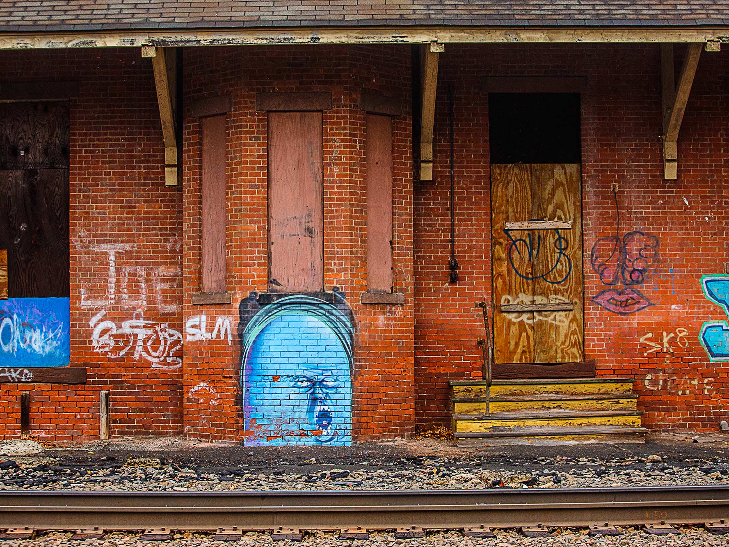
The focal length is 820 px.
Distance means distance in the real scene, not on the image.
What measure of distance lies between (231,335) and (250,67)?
3.14 meters

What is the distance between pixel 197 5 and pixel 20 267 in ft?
13.1

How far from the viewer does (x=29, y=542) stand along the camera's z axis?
20.0 ft

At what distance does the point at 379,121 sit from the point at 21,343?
5.24m

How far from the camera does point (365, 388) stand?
31.1 feet

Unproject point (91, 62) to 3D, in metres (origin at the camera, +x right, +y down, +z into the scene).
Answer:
(-3.41, -2.63, 10.21)

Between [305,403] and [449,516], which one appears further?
[305,403]

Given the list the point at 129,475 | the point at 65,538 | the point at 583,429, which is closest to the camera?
the point at 65,538

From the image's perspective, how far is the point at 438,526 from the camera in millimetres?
6349

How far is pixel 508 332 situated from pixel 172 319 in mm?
4209

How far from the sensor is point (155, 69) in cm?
907

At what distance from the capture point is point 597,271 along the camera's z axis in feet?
33.8

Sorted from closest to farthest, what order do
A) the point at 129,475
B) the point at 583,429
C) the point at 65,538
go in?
the point at 65,538 → the point at 129,475 → the point at 583,429

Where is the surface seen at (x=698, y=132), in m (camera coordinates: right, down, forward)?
(4.23, -1.78, 10.35)

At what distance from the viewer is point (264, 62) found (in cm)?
960

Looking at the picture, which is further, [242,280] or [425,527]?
[242,280]

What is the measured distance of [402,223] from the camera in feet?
32.6

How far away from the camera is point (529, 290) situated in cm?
1033

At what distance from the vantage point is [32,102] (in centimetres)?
1029

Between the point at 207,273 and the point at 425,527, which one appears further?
the point at 207,273

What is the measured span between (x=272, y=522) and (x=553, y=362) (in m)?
5.05

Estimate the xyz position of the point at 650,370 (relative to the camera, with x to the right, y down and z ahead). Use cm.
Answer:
(358, 122, 1024)

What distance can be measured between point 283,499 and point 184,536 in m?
0.94
